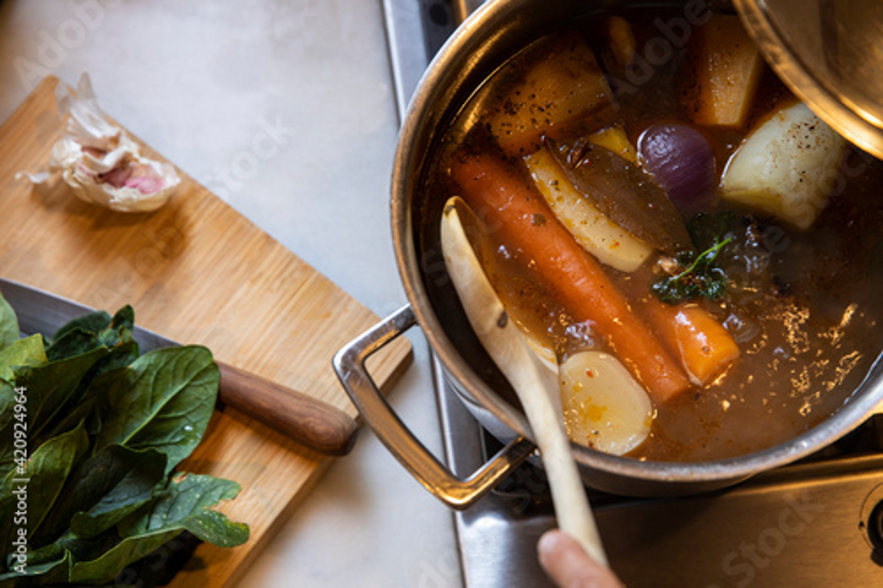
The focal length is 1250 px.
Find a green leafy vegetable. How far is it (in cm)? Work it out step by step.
Location: (694, 278)
Opposite edges: (659, 299), (730, 239)
Size in the image = √((730 − 659)² + (299 − 239)²) = 93 px
Actual size ≈ 4.7 cm
Distance from the camera = focal length × actual size ÷ size in the image = 1250 × 4.7 ÷ 93 = 63.2 cm
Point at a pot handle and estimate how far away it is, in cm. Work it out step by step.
Location: (403, 435)
Opposite edges: (347, 345), (481, 497)
Size in the image = √((481 − 347)² + (497 − 345)²) = 203 px
Actual size ≈ 9.5 cm
Distance from the camera = focal length × actual size ÷ size in the image = 1250 × 9.5 ÷ 203 = 58.5 cm
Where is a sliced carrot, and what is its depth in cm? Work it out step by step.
Location: (567, 269)
Opposite edges: (465, 158), (679, 392)
Size in the image = √((679 − 465)² + (392 − 158)²) = 317 px
Actual size ≈ 16.2 cm
Distance from the camera = focal length × actual size ÷ size in the image = 1250 × 16.2 ÷ 317 = 63.9 cm
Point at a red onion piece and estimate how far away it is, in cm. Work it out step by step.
Location: (680, 163)
Opposite edges: (654, 126), (707, 202)
Size in the image = √((707 − 654)² + (202 − 126)²) = 93 px
Actual size ≈ 4.8 cm
Distance from the camera = focal length × actual size ÷ size in the image = 1250 × 4.8 ÷ 93 = 64.5 cm
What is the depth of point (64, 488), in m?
0.652
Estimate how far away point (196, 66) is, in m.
0.795
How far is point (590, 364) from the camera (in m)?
0.618
